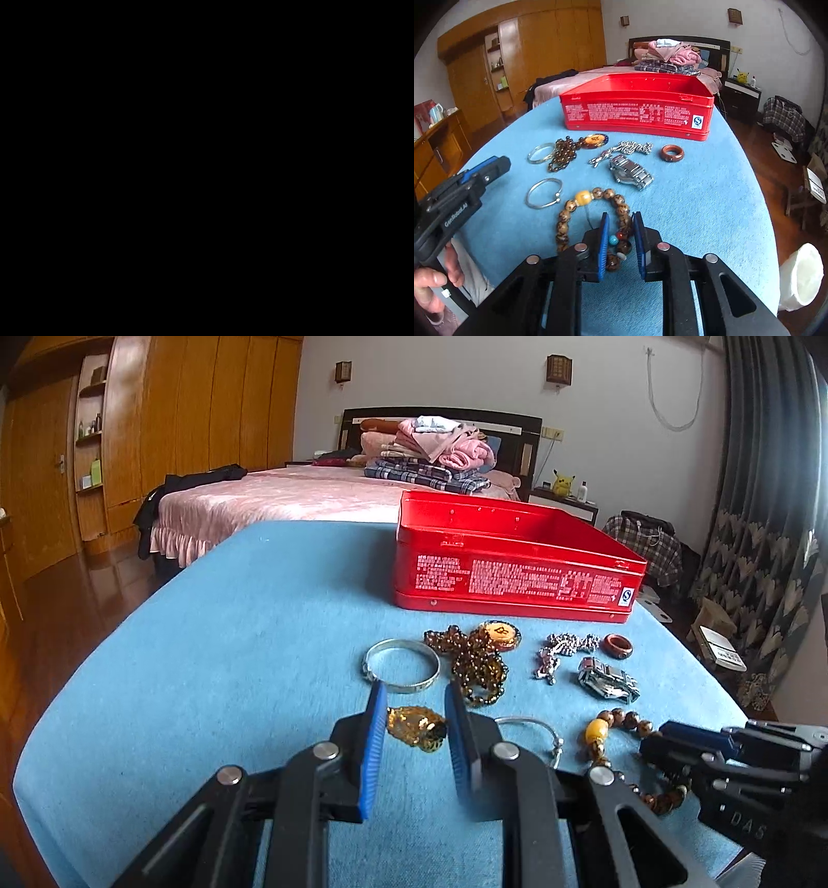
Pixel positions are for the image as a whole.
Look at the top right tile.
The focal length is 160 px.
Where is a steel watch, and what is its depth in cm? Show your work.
Pixel: (631, 172)
Edges: (622, 183), (636, 162)
Size in the image = sqrt((636 - 622)^2 + (183 - 162)^2) = 25 px
True size: about 2.5 cm
Depth = focal length * true size / size in the image = 160 * 2.5 / 25 = 16.0 cm
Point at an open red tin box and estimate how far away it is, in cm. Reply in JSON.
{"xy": [636, 116], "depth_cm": 21.8}
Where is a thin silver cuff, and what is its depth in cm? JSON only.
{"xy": [543, 193], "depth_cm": 16.2}
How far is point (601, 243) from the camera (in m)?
0.080
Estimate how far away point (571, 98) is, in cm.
22.4
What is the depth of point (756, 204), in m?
0.120
